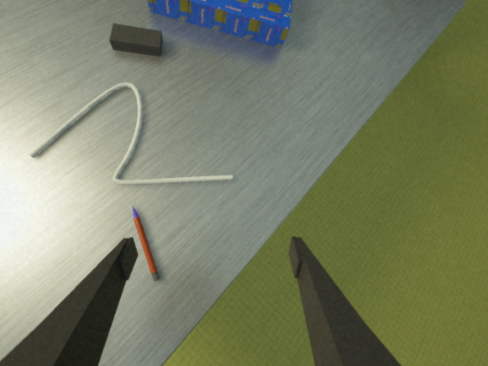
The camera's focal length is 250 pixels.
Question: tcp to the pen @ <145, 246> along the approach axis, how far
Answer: About 0.116 meters along the axis.

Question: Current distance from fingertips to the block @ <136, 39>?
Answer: About 0.378 meters from the block @ <136, 39>.

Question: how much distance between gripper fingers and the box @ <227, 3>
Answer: 0.424 meters away.

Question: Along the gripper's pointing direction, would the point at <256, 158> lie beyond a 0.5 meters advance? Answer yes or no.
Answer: No.

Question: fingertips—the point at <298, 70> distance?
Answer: My estimate: 0.407 meters.

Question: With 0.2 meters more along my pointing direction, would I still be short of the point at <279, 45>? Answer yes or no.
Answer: Yes.

